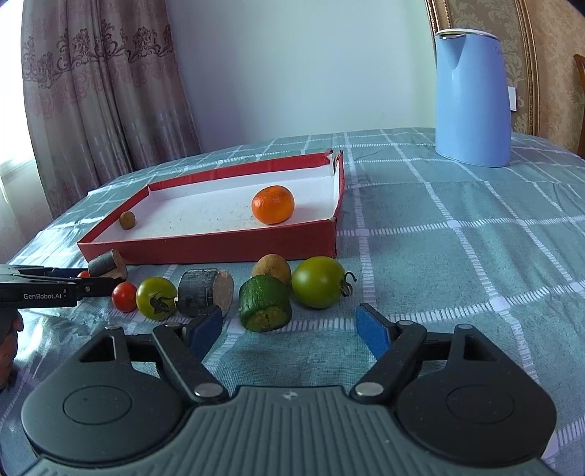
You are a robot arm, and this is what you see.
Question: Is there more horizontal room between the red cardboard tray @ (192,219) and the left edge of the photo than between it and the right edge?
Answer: no

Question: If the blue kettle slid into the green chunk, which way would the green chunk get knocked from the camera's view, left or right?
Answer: left

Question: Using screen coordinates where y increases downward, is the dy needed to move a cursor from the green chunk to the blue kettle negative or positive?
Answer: negative

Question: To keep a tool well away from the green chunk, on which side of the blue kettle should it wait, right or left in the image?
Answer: right

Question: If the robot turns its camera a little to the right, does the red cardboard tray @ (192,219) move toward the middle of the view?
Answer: no

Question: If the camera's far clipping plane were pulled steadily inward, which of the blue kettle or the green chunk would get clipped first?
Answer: the blue kettle

